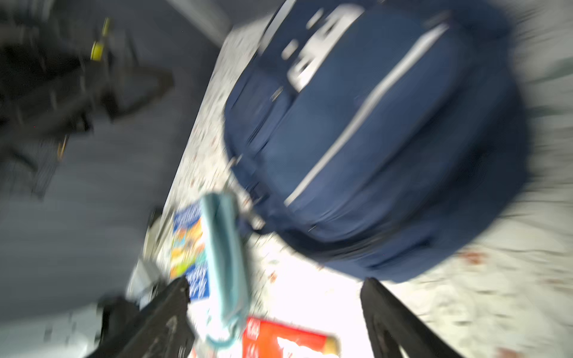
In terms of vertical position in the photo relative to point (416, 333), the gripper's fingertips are further up.
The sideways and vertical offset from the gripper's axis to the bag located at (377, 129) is 11 centimetres to the right and 3 centimetres up.
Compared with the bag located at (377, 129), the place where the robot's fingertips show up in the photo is lower.
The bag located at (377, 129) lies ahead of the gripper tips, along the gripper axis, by 15 centimetres.
